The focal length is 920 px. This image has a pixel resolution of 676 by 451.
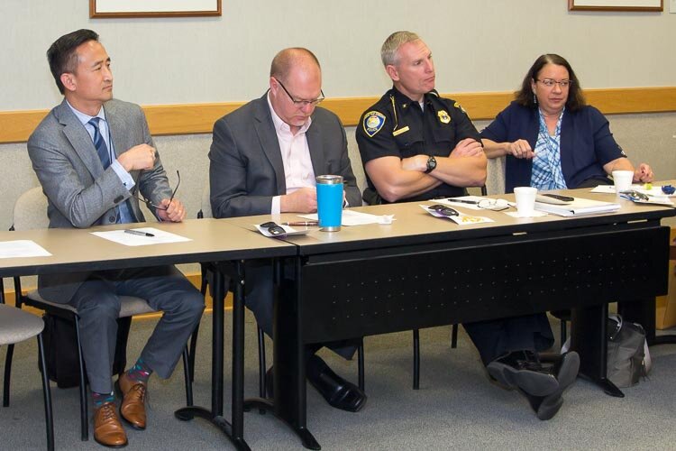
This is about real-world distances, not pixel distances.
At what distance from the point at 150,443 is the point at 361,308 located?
2.65 feet

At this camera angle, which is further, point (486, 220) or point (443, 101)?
point (443, 101)

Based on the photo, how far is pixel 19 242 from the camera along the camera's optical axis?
2.63 meters

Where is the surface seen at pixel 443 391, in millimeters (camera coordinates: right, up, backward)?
(391, -616, -3416)

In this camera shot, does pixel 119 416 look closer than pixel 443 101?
Yes

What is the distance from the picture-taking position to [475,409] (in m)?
3.21

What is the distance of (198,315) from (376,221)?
0.68 m

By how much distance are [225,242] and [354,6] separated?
2456 mm

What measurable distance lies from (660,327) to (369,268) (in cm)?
199

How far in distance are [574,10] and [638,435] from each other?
2960 mm

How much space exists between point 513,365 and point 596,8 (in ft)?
9.30

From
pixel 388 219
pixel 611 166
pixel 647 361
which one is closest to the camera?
pixel 388 219

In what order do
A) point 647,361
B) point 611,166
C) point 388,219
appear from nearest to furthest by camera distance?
1. point 388,219
2. point 647,361
3. point 611,166

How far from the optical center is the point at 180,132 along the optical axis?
14.6 feet

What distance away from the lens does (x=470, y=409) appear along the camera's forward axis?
3221 mm

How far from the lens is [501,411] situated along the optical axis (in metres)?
3.18

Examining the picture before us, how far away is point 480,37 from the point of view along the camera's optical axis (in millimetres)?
5047

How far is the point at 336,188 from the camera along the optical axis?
2730 millimetres

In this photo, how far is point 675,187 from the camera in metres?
3.62

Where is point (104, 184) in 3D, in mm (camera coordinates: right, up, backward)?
(-747, 131, -2930)

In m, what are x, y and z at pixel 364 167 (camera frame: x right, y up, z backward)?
(0.11, 0.24, -3.86)

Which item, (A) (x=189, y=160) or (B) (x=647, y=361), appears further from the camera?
(A) (x=189, y=160)

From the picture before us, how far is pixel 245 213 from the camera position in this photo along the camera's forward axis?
3.29 meters
